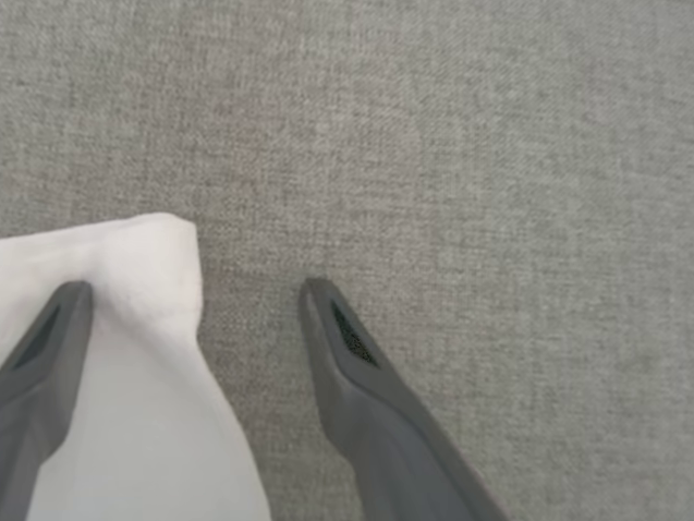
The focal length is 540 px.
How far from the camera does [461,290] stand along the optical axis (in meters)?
0.133

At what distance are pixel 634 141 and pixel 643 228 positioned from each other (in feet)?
0.071

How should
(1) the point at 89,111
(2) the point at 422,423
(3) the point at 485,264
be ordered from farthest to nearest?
(3) the point at 485,264 > (1) the point at 89,111 > (2) the point at 422,423

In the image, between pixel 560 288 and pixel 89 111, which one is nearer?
pixel 89 111

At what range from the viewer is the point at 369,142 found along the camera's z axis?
0.131 m

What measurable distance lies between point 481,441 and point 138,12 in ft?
0.416

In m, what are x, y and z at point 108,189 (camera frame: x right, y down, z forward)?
(-0.053, -0.017, 0.113)

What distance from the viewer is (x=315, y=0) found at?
13.2cm

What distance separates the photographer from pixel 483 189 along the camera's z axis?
137mm

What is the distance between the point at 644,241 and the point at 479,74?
0.183ft

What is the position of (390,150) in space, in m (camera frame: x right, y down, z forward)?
(0.009, -0.026, 0.132)

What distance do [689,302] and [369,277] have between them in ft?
0.253

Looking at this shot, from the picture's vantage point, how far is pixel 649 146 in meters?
0.150

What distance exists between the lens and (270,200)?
0.123m

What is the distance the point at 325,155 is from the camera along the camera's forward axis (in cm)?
12.8

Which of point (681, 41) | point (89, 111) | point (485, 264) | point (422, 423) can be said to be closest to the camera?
point (422, 423)

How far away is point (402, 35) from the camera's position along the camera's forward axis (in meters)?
0.137

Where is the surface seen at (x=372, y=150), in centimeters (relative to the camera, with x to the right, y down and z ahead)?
(0.5, -2.6, 13.1)

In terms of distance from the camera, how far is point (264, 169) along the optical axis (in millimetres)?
124

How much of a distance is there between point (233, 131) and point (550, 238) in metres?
0.078

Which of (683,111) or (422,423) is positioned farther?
(683,111)

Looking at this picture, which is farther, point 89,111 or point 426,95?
point 426,95

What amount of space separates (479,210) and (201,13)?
0.264 feet
